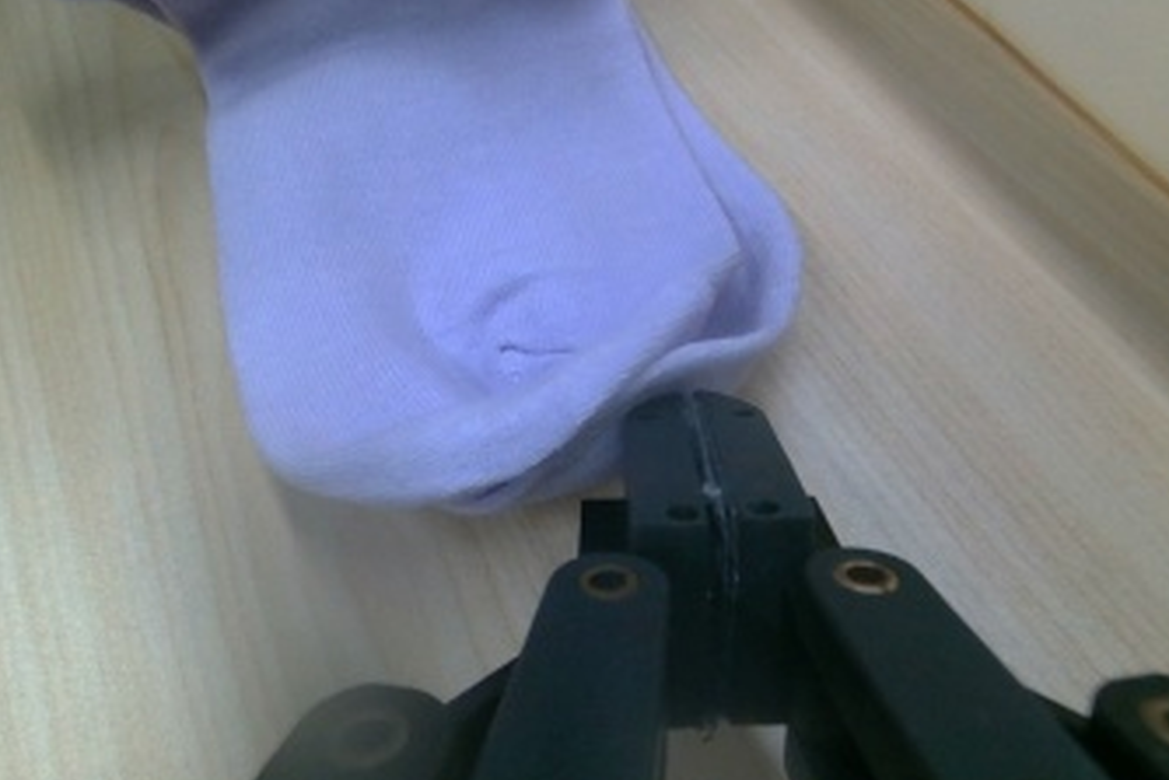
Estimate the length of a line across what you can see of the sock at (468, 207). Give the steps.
Real span ≈ 7.5 cm
Opposite edges: (221, 280), (712, 136)
Apparent span = √((712 − 221)² + (280 − 136)²) = 512 px
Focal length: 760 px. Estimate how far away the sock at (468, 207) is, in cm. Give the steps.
Distance = focal length × real span ÷ apparent span = 760 × 7.5 ÷ 512 = 11.1 cm
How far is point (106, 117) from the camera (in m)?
0.152
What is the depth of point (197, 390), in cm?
12.5
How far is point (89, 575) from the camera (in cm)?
11.3
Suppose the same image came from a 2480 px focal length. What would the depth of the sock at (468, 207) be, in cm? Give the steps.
Distance = focal length × real span ÷ apparent span = 2480 × 7.5 ÷ 512 = 36.3 cm
